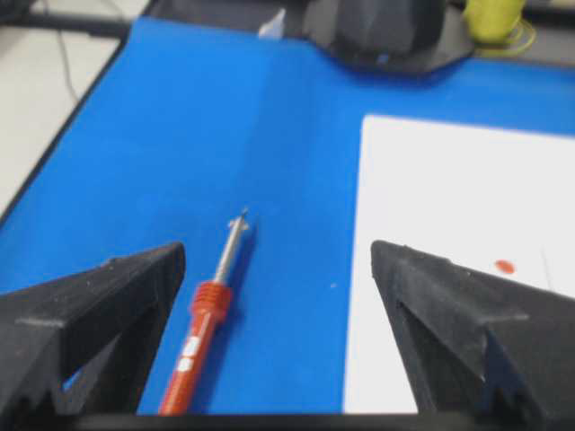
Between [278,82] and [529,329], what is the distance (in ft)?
1.29

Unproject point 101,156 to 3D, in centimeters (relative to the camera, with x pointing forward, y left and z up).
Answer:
(40.6, 12.7, 4.6)

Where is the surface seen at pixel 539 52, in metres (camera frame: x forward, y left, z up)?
(0.480, -0.209, 0.140)

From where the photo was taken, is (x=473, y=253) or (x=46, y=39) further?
(x=46, y=39)

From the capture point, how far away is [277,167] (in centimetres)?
39.1

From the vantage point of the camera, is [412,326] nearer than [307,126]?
Yes

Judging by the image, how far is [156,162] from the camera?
0.40m

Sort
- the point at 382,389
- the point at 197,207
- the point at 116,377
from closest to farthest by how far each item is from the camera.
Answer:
the point at 116,377 → the point at 382,389 → the point at 197,207

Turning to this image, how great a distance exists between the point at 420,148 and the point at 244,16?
0.23 meters

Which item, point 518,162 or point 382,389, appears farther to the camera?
point 518,162

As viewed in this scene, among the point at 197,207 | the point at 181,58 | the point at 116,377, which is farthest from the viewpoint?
the point at 181,58

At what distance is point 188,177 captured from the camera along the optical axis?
387 mm

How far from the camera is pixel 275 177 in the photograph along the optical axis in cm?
38.5

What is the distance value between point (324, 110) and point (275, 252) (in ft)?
0.45

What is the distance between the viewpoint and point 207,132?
1.369 feet

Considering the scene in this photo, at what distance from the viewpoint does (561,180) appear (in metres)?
0.37

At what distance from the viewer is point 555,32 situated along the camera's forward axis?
0.50 metres

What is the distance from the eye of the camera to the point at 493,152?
395mm

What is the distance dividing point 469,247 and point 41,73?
37.0 cm

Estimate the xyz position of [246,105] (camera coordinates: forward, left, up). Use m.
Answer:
(0.437, 0.028, 0.088)

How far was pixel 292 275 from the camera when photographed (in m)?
0.33

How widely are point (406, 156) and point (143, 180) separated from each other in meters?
0.18

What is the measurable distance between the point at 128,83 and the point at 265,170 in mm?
152
